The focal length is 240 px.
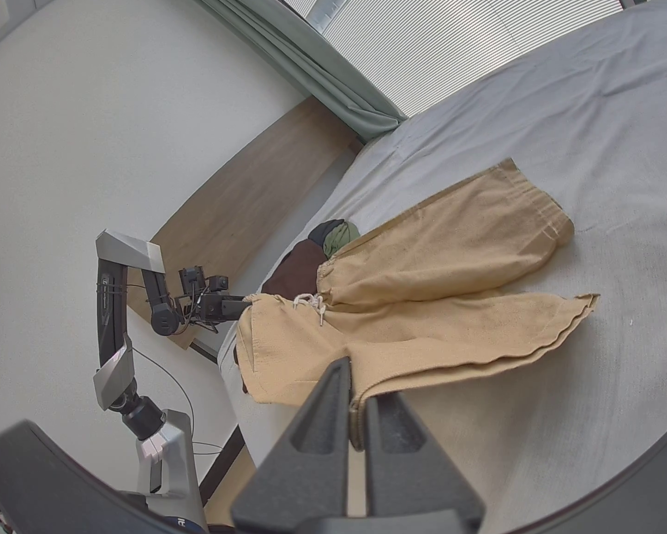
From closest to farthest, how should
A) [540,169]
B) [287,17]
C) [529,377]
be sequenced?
[529,377], [540,169], [287,17]

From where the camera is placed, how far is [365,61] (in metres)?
0.986

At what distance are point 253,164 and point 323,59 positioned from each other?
0.682 metres

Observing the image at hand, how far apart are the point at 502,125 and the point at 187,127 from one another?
128.0 cm

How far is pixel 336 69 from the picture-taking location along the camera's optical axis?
1.019 metres

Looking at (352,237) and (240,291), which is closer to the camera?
(352,237)

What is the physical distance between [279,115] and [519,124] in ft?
3.984

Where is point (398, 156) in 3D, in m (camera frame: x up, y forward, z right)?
(0.395, 0.782, 0.231)

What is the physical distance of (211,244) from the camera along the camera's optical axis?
98.4 cm

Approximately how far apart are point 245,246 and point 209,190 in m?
0.309

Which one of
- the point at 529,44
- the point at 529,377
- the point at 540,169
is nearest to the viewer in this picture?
the point at 529,377

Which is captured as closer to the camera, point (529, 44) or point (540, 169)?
point (540, 169)

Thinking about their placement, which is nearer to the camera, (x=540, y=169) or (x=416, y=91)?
(x=540, y=169)

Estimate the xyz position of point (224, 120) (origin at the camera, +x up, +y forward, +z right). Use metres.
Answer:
(0.727, 1.030, -0.577)

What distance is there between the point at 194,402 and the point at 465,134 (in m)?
1.448

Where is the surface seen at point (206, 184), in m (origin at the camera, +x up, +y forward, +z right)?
(0.360, 0.987, -0.590)

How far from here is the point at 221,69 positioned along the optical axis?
0.996 m

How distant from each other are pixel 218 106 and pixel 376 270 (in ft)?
4.017

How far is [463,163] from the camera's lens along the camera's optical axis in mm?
438

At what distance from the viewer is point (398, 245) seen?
40.6 centimetres

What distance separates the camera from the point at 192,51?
35.56 inches

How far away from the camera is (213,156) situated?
1.016m

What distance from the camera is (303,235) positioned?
0.987m
